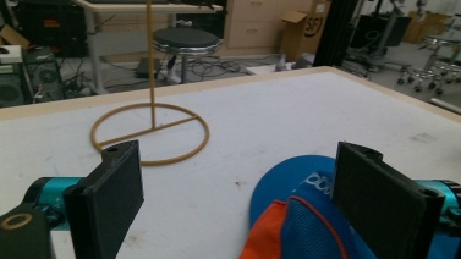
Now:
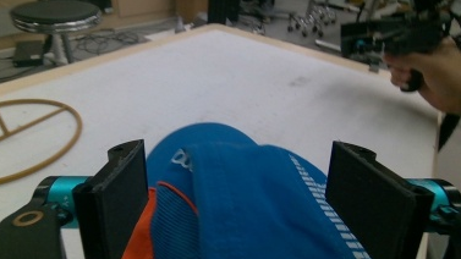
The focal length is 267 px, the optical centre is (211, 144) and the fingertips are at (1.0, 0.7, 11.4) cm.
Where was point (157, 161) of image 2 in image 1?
[279, 179]
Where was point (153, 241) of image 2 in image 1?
[283, 245]
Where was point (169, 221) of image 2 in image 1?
[303, 232]
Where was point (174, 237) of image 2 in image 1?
[307, 247]
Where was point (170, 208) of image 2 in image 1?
[305, 221]
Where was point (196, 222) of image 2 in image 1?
[331, 238]
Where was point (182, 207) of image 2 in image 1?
[317, 222]
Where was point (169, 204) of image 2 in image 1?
[303, 217]
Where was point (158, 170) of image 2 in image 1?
[282, 186]
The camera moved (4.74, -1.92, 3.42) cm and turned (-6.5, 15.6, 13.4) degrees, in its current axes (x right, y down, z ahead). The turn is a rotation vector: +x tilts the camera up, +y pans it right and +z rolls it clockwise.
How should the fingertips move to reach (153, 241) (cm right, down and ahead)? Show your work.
Same point in image 1: (283, 245)
Lens distortion: small
With the camera's turn undone = (283, 245) rotated by (6.5, -15.6, -13.4) degrees = (224, 199)
Disparity in x = 224 - 153 = 71 px
Pixels from centre = 224 - 211 = 13 px
Depth = (focal length * move right - pixels from centre * move ahead) / disparity = (267 * 4.74 - 13 * 3.42) / 71 = (1265.58 - 44.46) / 71 = 1221.12 / 71 = 17.2 cm
Right of the camera = (x - centre x) * depth / focal length = (153 - 211) * 17.2 / 267 = -3.7 cm
Down from the camera = (y - centre y) * depth / focal length = (241 - 144) * 17.2 / 267 = 6.2 cm
From the fingertips = (right, down, depth) - fingertips = (-3.7, 6.2, 17.2) - (1.0, 0.7, 11.4) = (-4.7, 5.5, 5.8) cm
Between the fingers? no
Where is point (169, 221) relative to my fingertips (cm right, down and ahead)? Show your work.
Same point in image 1: (303, 232)
Lens distortion: small
With the camera's turn undone = (303, 232) rotated by (6.5, -15.6, -13.4) degrees = (239, 182)
Disparity in x = 239 - 169 = 70 px
Pixels from centre = 239 - 211 = 28 px
Depth = (focal length * move right - pixels from centre * move ahead) / disparity = (267 * 4.74 - 28 * 3.42) / 70 = (1265.58 - 95.76) / 70 = 1169.82 / 70 = 16.7 cm
Right of the camera = (x - centre x) * depth / focal length = (169 - 211) * 16.7 / 267 = -2.6 cm
Down from the camera = (y - centre y) * depth / focal length = (221 - 144) * 16.7 / 267 = 4.8 cm
From the fingertips = (right, down, depth) - fingertips = (-2.6, 4.8, 16.7) - (1.0, 0.7, 11.4) = (-3.6, 4.1, 5.3) cm
Between the fingers? no
